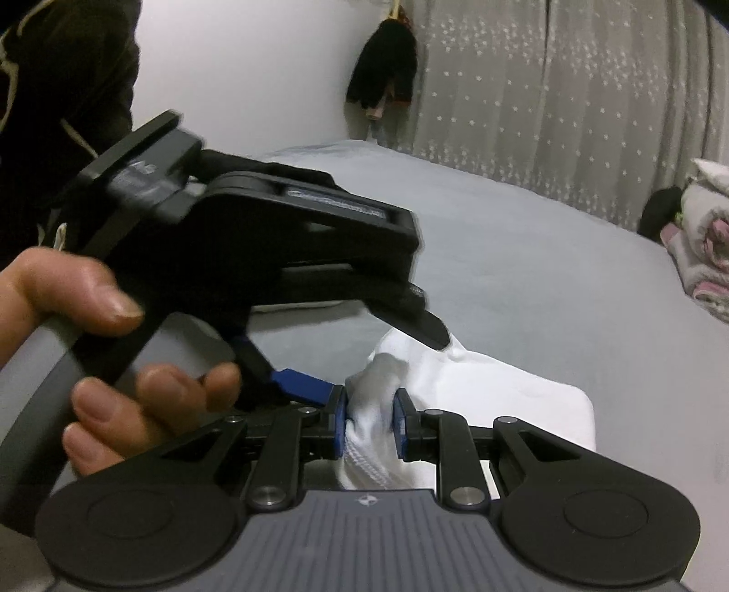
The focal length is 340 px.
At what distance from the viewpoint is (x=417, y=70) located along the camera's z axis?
80.85 inches

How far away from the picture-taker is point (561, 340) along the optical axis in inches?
12.49

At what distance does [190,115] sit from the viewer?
130.6cm

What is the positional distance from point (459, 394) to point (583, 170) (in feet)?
7.396

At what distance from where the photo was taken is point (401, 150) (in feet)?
7.990

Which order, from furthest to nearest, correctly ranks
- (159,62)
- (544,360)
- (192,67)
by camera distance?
(192,67) → (159,62) → (544,360)

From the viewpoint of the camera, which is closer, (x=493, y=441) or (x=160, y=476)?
(x=160, y=476)

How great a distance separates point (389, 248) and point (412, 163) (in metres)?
1.331

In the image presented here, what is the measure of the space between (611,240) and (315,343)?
0.927 m

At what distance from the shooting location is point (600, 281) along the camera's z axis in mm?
481

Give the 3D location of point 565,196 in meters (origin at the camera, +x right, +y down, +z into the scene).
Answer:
(1.315, -0.797, 1.852)

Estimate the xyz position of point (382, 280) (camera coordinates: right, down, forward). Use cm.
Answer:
(0.7, -1.5, 14.2)

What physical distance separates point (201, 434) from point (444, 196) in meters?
0.841

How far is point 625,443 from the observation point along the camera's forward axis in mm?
201

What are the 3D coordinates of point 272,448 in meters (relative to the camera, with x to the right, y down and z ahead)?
(-0.021, 0.030, 0.072)

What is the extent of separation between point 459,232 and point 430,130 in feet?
6.837

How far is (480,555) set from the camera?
0.039 meters

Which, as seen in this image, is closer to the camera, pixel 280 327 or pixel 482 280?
pixel 280 327

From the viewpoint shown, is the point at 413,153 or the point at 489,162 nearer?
the point at 489,162

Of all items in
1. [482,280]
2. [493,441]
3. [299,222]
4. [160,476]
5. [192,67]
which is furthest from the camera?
[192,67]

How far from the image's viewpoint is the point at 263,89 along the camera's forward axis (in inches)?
62.49

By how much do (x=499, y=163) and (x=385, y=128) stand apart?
961mm

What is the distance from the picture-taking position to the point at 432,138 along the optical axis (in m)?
2.238
